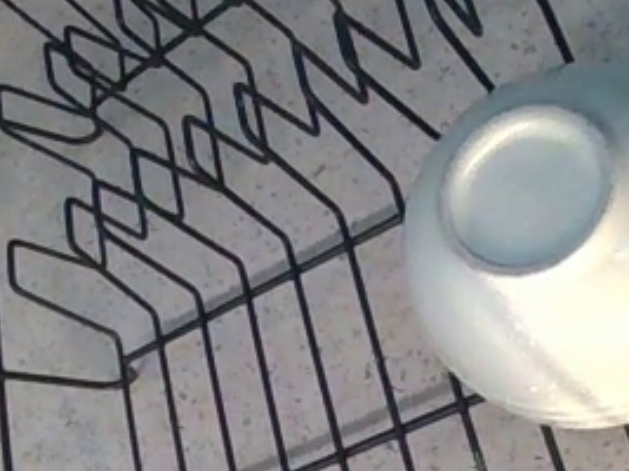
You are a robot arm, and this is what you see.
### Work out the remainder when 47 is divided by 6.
5

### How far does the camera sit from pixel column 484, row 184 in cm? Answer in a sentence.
It's roughly 26.5 cm from the lens.

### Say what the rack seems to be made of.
The rack seems to be made of black-coated metal wire.

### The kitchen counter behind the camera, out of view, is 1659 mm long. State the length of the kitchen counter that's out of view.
The kitchen counter is 1659 mm long.

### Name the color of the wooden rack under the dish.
It's black wire, not wooden.

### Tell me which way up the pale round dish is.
Upside down.

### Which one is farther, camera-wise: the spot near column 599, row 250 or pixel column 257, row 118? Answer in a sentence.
Pixel column 257, row 118 is deeper.

